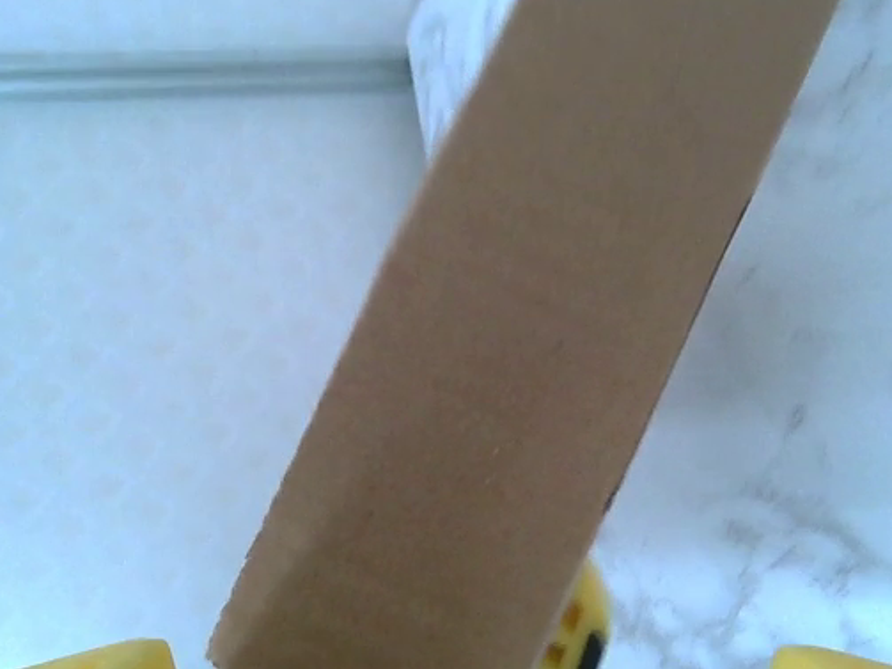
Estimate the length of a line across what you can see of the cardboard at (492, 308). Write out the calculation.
Actual span ≈ 4.4 cm
Opposite edges: (386, 261), (663, 385)
Span in pixels = √((663 - 386)² + (385 - 261)²) = 303 px
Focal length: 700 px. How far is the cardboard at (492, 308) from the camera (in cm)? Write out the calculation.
Distance from the camera = focal length × actual span / span in pixels = 700 × 4.4 / 303 = 10.2 cm
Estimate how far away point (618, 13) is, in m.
0.10
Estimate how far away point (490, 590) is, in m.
0.10
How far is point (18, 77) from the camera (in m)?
0.68
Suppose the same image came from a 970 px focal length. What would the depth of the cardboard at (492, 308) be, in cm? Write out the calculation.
Distance from the camera = focal length × actual span / span in pixels = 970 × 4.4 / 303 = 14.1 cm
